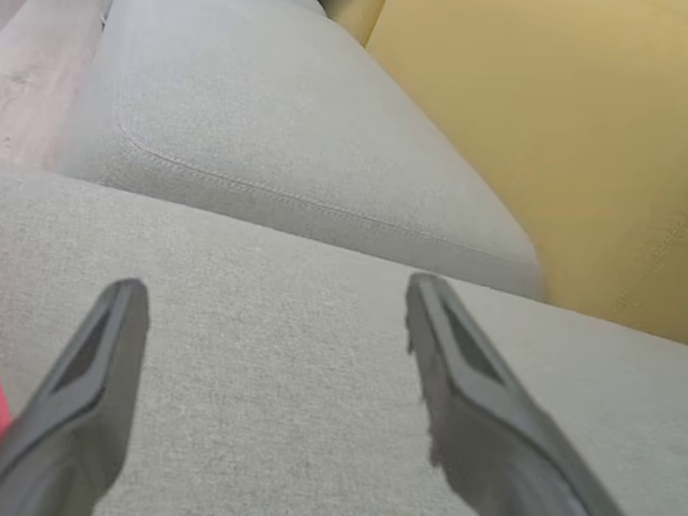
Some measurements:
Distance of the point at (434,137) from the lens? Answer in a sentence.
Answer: The camera is 41.4 inches from the point at (434,137).
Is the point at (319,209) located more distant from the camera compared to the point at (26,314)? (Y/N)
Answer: Y
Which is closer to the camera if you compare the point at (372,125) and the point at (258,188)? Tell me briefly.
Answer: The point at (258,188), by the look of it.
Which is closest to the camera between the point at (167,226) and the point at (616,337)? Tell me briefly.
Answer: The point at (167,226), it seems.
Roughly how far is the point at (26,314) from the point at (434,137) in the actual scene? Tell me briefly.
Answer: Just about 32.7 inches.
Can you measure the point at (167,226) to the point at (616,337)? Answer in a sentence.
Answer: They're about 15.7 inches apart.
